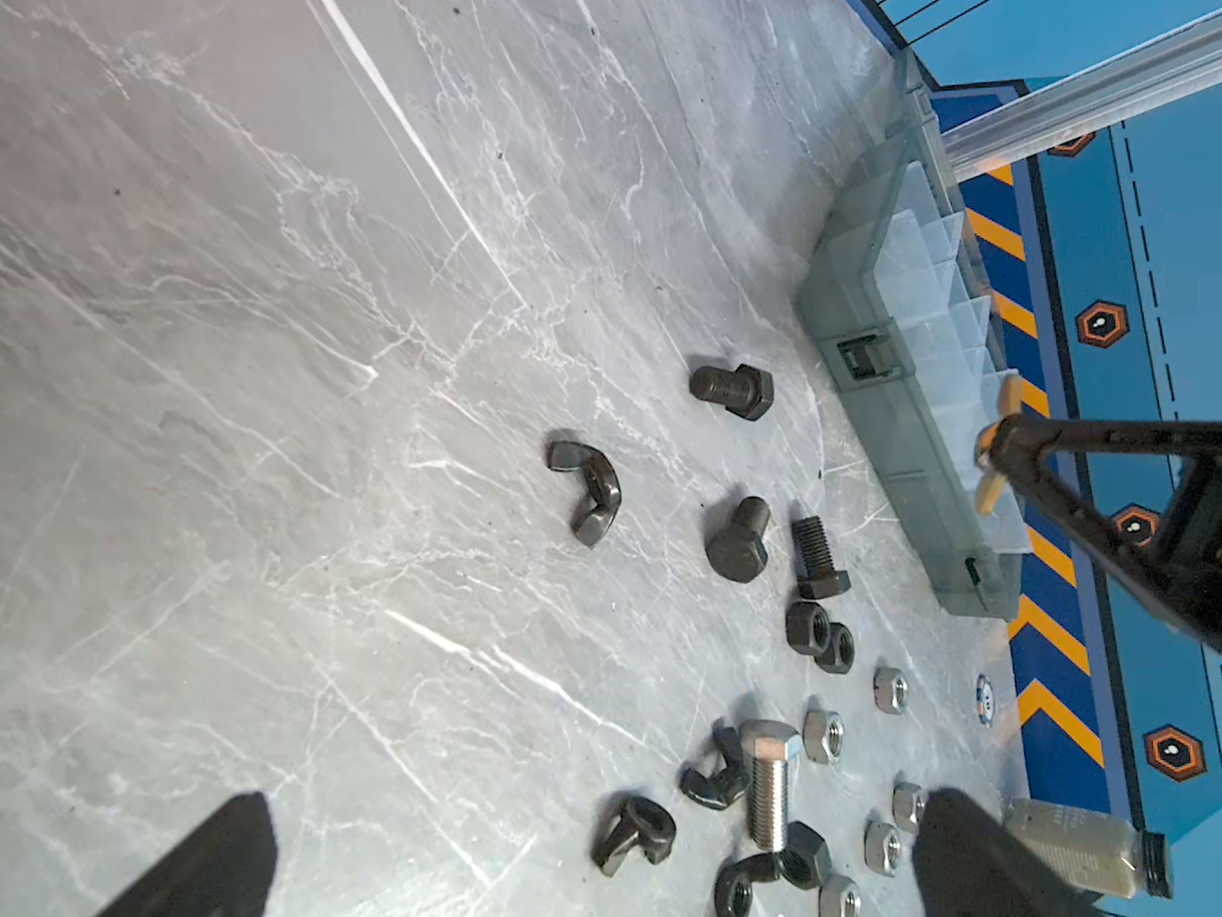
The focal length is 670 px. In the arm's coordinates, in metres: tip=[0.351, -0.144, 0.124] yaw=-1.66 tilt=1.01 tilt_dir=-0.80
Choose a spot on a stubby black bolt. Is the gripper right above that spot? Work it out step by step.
Stubby black bolt: pixel (739, 389)
Spot straight below the gripper: (269, 741)
Error right in the image ≈ 0.197 m
Error up in the image ≈ 0.126 m
Image right, in the arm's axes = (cos(yaw), sin(yaw)) = (cos(-1.66), sin(-1.66)) = (-0.089, -0.996)
Image up, in the arm's axes = (-sin(yaw), cos(yaw)) = (0.996, -0.089)
Move = error right · image right + error up · image up = 0.197 · (-0.089, -0.996) + 0.126 · (0.996, -0.089) = (0.108, -0.207) m
Target = tip + move = (0.351, -0.144) + (0.108, -0.207) = (0.459, -0.351) m
Length of the move = √(0.108² + (-0.207)²) = 0.233 m
Lined up (within 0.02 m)? 0.233 ≥ 0.02, so no
